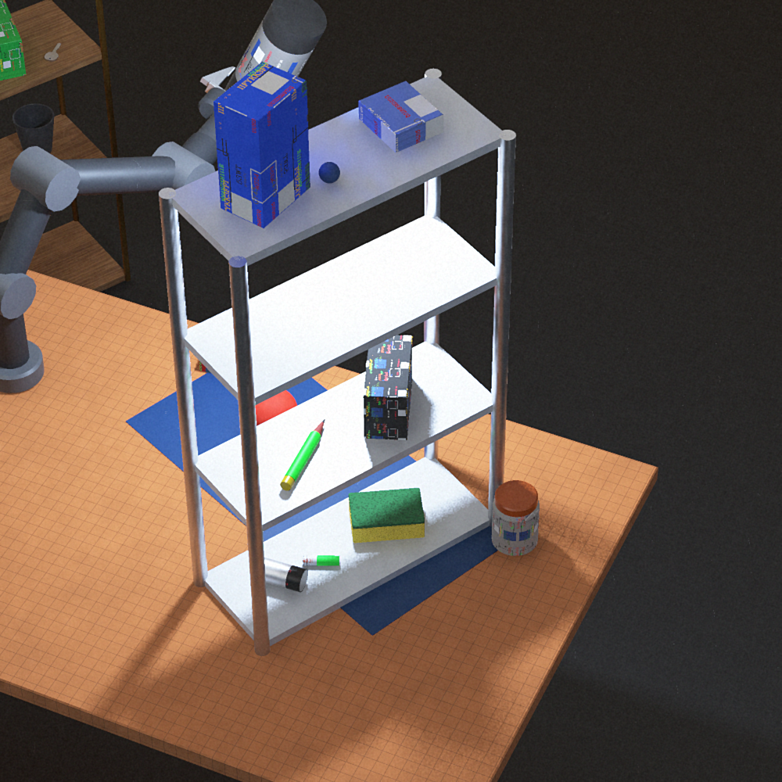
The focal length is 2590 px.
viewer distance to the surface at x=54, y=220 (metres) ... 5.04
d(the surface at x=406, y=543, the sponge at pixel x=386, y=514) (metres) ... 0.05
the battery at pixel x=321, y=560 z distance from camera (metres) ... 3.54
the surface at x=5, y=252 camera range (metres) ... 3.69
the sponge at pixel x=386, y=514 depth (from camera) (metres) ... 3.57
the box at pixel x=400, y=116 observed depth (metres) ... 3.12
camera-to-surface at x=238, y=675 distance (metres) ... 3.43
